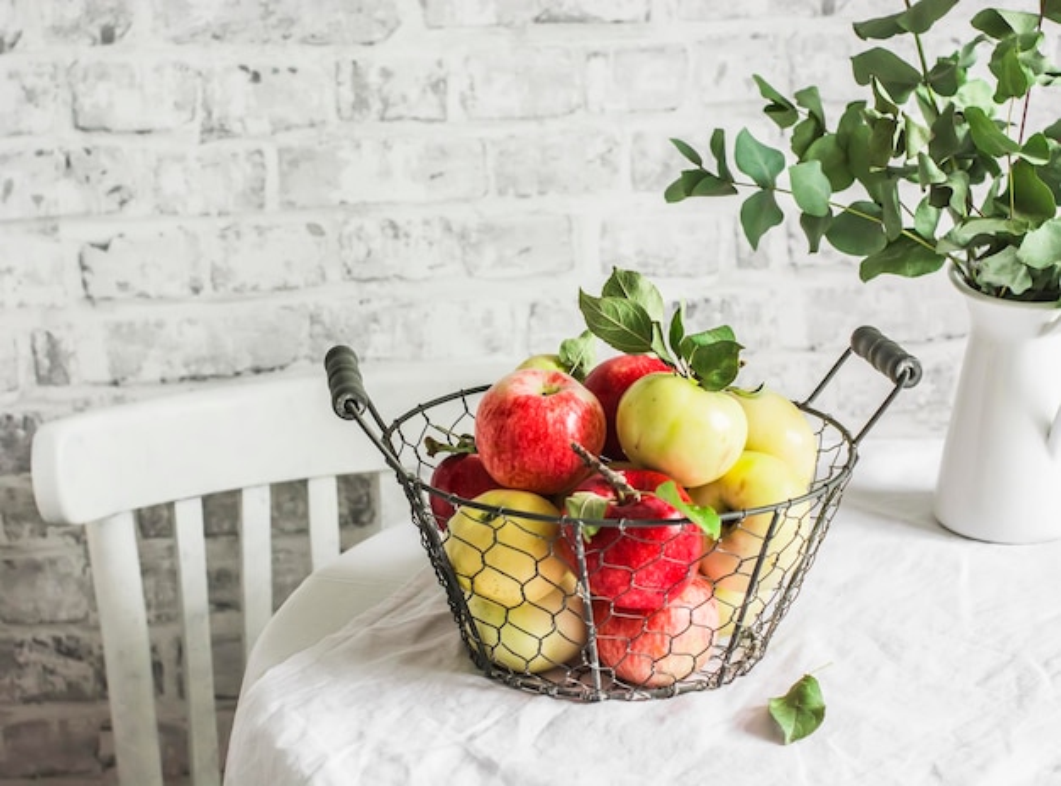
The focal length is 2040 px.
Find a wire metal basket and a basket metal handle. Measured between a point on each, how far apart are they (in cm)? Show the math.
Wire metal basket: at (570, 566), depth ≈ 112.9 cm
Basket metal handle: at (356, 400), depth ≈ 121.4 cm
Offset in the image plane ≈ 15.5 cm
Depth offset = 121.4 − 112.9 = 8.5 cm
Straight-line distance = √(offset in the image plane² + depth offset²) = √(15.5² + 8.5²) = 17.7 cm
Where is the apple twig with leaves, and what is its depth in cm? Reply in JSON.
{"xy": [648, 332], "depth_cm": 122.0}
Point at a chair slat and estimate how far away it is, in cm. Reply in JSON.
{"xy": [255, 563], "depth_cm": 161.0}
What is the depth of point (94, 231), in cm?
177.8
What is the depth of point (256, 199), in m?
1.789
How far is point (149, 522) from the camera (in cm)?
188.3
